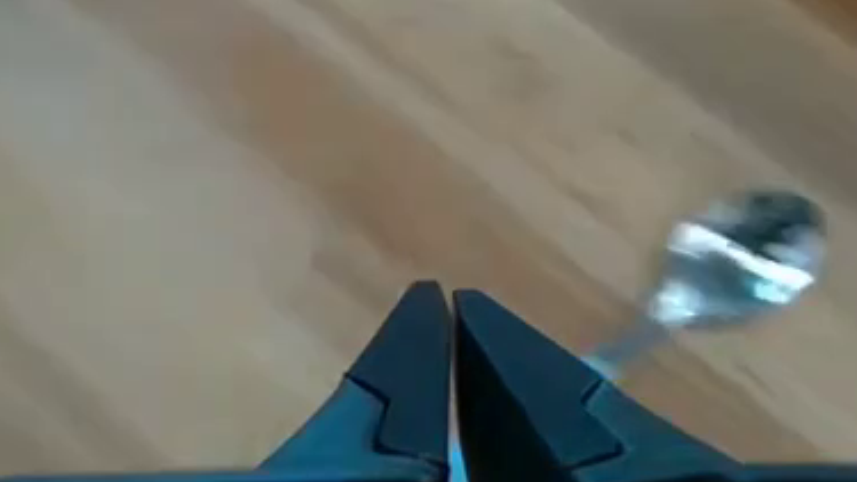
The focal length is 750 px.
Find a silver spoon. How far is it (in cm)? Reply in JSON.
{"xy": [741, 254], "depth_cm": 20.3}
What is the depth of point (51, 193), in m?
0.212
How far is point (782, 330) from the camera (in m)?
0.199
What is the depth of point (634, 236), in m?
0.205
